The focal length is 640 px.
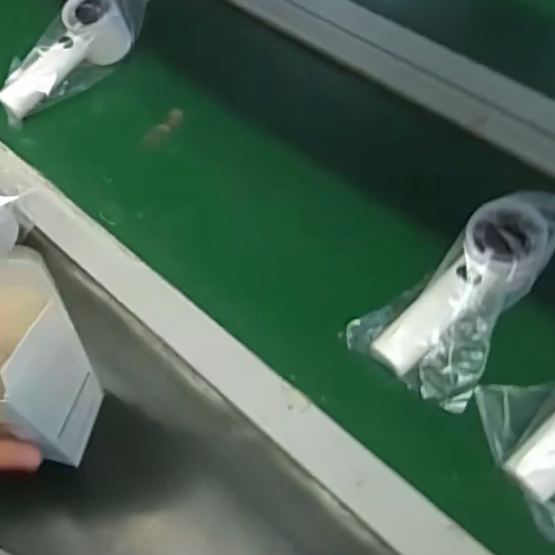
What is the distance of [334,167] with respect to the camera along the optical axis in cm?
64.9

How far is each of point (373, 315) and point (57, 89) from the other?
415 mm

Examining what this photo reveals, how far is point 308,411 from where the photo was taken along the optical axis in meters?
0.49

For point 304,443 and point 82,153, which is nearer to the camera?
point 304,443

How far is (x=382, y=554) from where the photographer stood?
432mm

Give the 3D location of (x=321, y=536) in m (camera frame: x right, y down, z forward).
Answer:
(0.030, 0.180, 0.444)

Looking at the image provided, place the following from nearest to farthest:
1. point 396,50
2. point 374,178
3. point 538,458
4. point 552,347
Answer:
point 538,458 < point 552,347 < point 374,178 < point 396,50

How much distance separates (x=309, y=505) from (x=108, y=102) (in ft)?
1.55

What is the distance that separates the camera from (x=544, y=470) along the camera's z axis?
0.43 metres

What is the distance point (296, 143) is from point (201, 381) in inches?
11.11

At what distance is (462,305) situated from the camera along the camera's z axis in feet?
1.62

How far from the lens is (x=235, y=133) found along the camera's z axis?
66.8 centimetres

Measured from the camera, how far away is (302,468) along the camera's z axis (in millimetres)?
467

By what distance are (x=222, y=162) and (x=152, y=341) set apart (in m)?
0.22

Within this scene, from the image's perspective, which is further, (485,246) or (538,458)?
(485,246)

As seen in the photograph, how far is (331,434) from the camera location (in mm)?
476

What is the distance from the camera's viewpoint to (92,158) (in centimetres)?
64.3

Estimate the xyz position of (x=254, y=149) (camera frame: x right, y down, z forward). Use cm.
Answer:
(-2.4, -13.1, 65.8)

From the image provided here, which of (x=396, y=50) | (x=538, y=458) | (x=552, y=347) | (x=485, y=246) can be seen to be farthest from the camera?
(x=396, y=50)

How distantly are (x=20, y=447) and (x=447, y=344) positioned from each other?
311 mm

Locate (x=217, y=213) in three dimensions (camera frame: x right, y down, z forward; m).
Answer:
(-0.059, -0.061, 0.621)

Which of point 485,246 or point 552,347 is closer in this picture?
point 485,246

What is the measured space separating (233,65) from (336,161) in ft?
0.58
